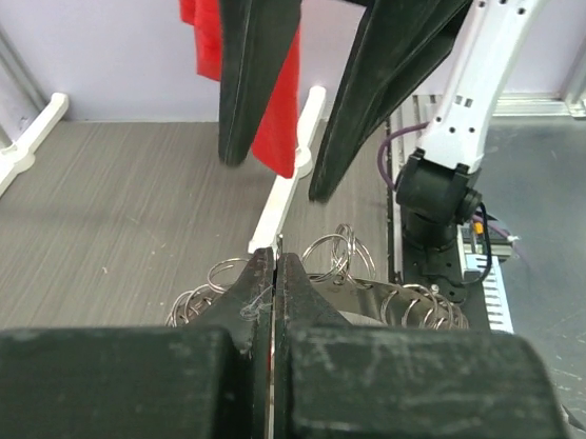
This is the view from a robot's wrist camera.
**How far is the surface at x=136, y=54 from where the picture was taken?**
74.2 cm

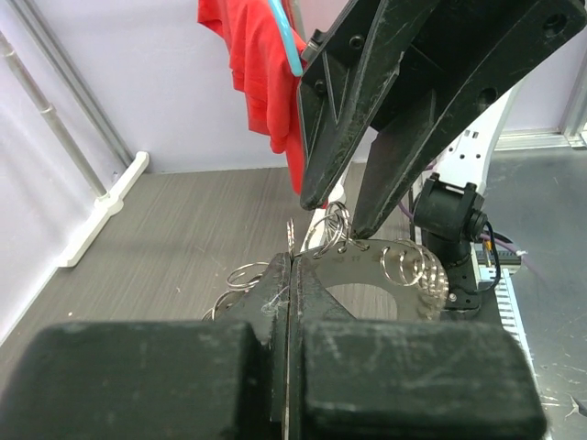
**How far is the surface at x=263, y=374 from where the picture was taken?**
4.9 cm

